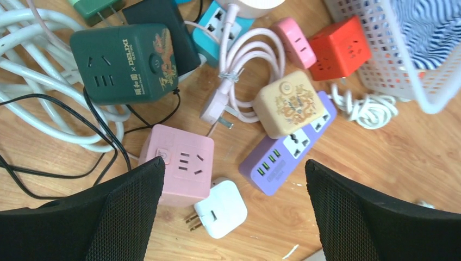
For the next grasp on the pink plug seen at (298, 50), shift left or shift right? Should be right.
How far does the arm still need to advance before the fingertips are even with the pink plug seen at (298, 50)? The pink plug seen at (298, 50) is 17 cm ahead.
